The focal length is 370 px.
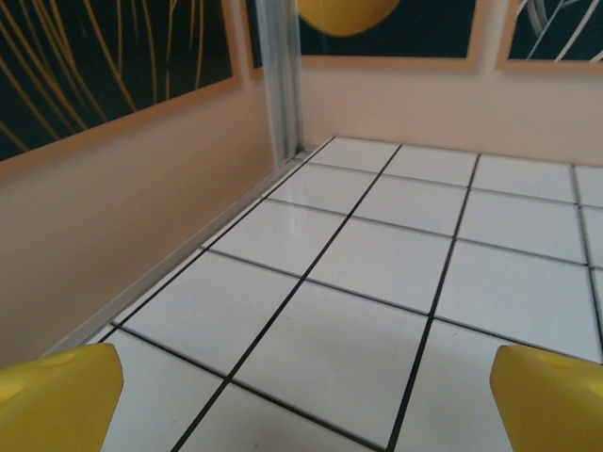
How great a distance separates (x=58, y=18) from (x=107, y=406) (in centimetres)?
29.9

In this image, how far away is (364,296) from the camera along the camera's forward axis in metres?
0.278

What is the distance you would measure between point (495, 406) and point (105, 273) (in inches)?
12.50

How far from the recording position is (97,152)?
1.036 ft

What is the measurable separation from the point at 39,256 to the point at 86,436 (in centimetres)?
25.7

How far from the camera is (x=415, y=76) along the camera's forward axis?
46.2 cm

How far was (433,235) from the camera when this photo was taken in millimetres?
334

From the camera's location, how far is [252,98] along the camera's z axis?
49.9cm

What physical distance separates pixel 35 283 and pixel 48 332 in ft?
0.140

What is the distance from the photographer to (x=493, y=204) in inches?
14.59

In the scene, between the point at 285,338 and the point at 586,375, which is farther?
the point at 285,338

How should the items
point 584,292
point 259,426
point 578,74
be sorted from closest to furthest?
point 259,426
point 584,292
point 578,74

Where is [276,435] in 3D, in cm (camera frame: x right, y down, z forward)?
(-1.2, 11.0, 19.6)

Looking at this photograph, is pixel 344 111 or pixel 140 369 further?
pixel 344 111

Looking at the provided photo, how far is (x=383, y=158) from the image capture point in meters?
0.479

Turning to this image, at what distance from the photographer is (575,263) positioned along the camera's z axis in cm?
29.2

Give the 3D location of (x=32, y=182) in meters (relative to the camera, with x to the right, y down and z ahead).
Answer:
(-0.199, -0.034, 0.275)

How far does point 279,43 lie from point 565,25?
1.059ft

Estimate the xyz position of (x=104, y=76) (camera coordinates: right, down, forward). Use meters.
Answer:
(-0.165, -0.128, 0.311)

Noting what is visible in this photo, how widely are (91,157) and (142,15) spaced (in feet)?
0.452

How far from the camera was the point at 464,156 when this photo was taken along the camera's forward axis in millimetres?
468

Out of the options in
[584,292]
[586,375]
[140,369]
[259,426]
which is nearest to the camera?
[586,375]

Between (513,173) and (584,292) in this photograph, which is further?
(513,173)
